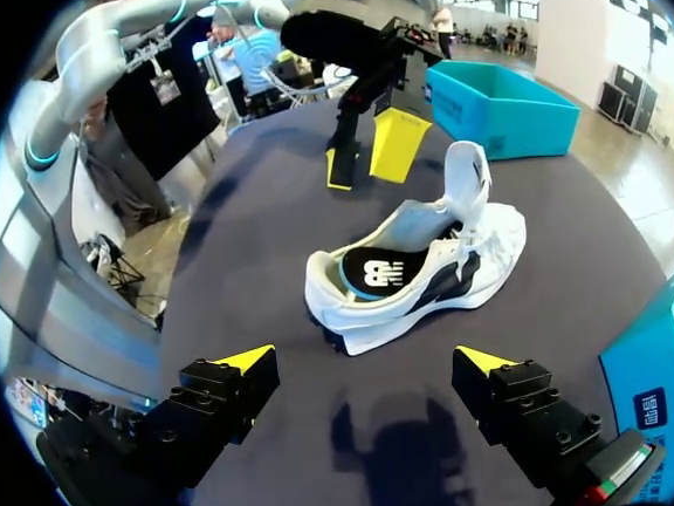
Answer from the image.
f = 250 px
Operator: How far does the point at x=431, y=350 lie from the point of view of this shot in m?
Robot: About 0.241 meters.
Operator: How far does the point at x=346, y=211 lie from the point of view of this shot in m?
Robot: About 0.399 meters.
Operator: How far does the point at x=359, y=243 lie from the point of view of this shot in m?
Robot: About 0.242 meters.
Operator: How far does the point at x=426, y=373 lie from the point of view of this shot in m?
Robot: About 0.228 meters.
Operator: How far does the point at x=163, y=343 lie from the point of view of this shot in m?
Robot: About 0.329 meters.
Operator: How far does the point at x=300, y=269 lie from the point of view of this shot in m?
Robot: About 0.350 meters.
